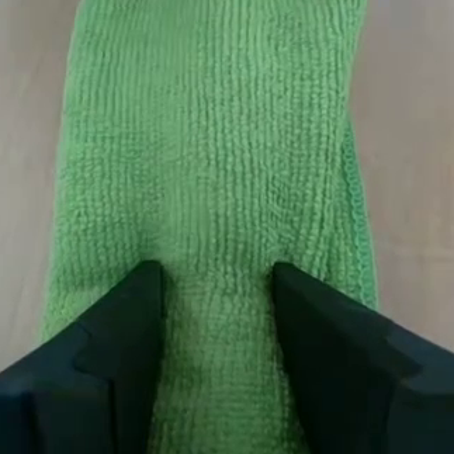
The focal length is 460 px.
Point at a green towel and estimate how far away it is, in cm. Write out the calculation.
Location: (210, 182)
Opposite edges: (56, 214), (366, 214)
Span in pixels = 366 - 56 = 310 px
Real span ≈ 7.4 cm
Depth = focal length × real span / span in pixels = 460 × 7.4 / 310 = 11.0 cm
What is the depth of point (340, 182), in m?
0.111
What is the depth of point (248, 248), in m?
0.105
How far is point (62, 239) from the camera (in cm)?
10.7
